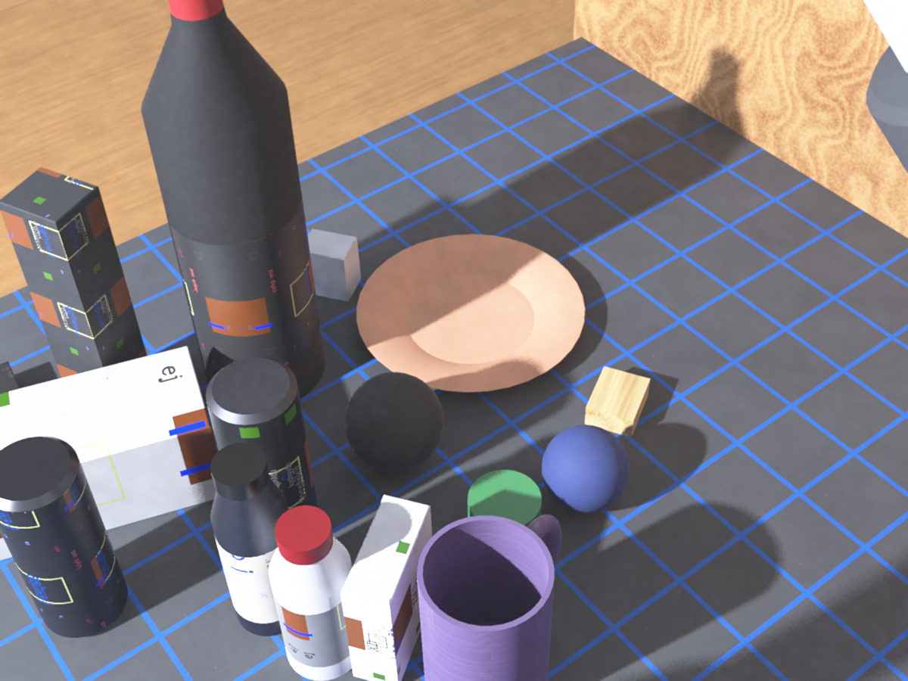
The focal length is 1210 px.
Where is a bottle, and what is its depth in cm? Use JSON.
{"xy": [247, 532], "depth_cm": 66.4}
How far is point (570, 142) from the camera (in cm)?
108.4
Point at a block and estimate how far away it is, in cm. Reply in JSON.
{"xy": [334, 264], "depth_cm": 91.8}
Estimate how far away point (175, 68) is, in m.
0.691
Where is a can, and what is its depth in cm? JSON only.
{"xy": [59, 537], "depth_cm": 66.7}
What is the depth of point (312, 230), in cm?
93.7
